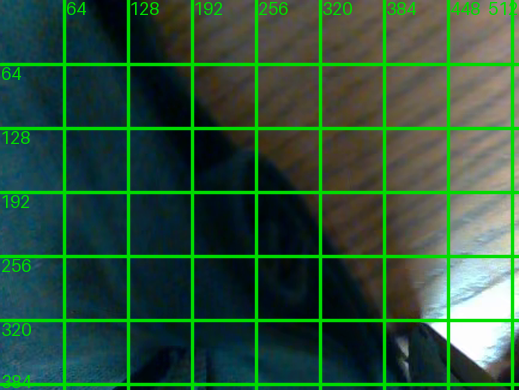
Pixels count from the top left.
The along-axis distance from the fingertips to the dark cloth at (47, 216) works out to 7 millimetres.
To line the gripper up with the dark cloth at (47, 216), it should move 58 millimetres left and 34 millimetres up.
